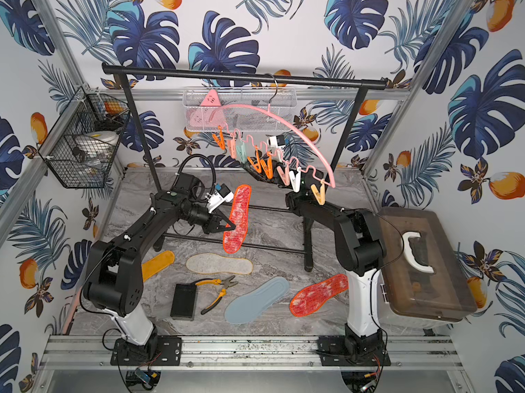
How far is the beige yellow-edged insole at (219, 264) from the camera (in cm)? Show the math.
Endpoints: (185, 263), (253, 265)
Actual size: about 24.5 cm
Size in pixels = sqrt((253 - 185)^2 + (265 - 263)^2) = 68 px
Focal length: about 260 px
Distance from the camera = focal length * actual size / size in pixels = 260 * 24.5 / 68 = 93.7 cm
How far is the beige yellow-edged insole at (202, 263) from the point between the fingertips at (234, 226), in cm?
22.0
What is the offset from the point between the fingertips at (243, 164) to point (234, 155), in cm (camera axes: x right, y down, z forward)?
-2.7, -3.0, 2.3
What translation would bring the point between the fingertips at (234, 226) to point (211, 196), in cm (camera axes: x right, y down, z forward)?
-6.8, -9.5, -5.9
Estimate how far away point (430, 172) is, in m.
0.869
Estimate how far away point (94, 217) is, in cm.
105.7
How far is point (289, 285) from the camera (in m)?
0.884
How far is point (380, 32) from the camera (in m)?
0.805
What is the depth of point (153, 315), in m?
0.828
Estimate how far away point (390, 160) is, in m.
1.098
